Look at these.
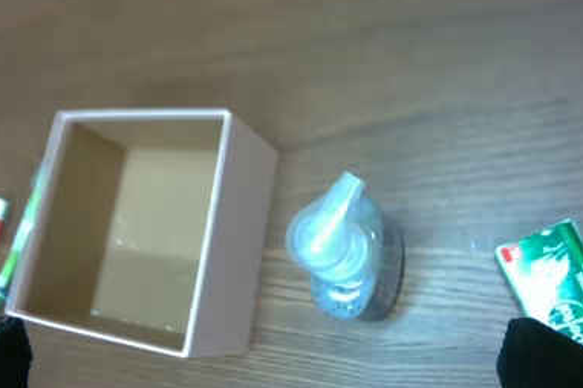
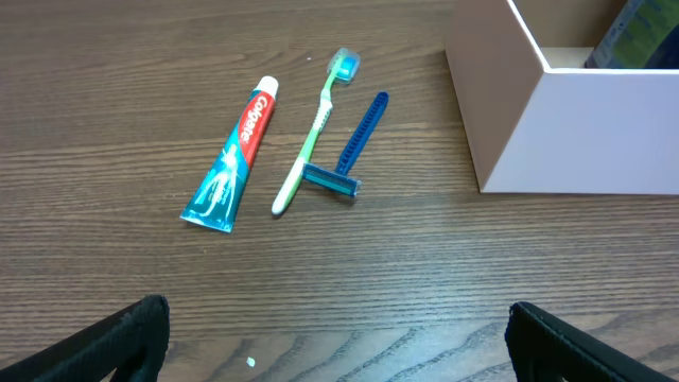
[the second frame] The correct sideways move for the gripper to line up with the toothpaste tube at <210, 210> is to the left.
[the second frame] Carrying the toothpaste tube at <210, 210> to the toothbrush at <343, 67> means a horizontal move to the right in the frame.
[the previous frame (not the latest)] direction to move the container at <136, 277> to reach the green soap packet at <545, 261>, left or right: right
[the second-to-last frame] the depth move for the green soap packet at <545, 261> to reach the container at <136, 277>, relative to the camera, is farther
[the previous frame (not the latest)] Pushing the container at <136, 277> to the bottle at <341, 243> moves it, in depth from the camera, closer
